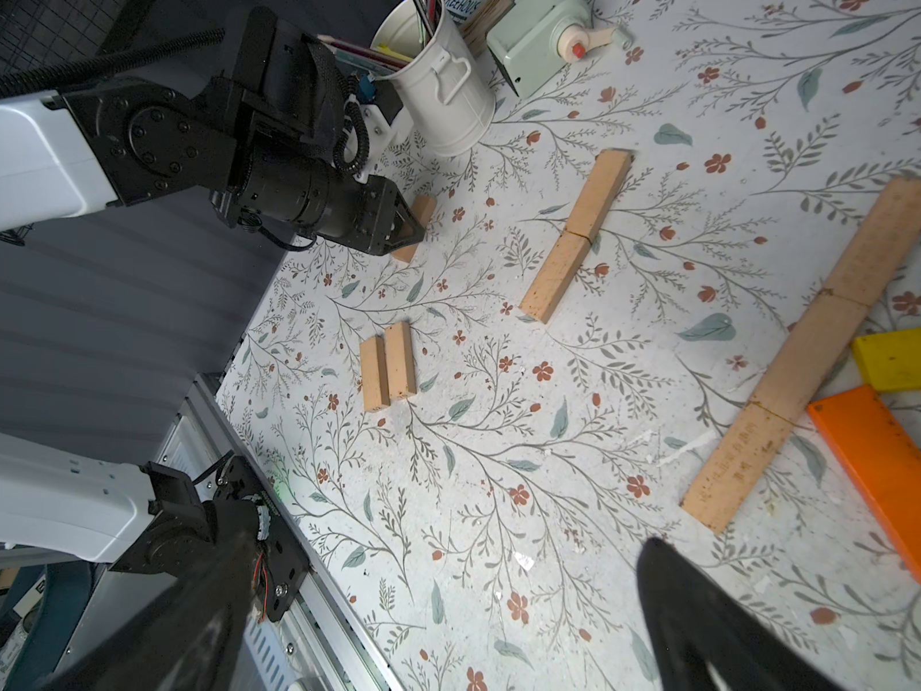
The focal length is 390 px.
Suppose the white cup at (438, 90) is centered in the frame; which way should the camera turn to center the orange block at (904, 490) instead, left or right?
right
If the camera moved only as far as the orange block at (904, 490) is away, would it still fall short of the white cup at (438, 90)?
yes
Is it correct to say that the white cup at (438, 90) sits nearer to the camera than the orange block at (904, 490)?
no
From the camera's view, the white cup at (438, 90) is not on which side of the orange block at (904, 490): right or left?
right
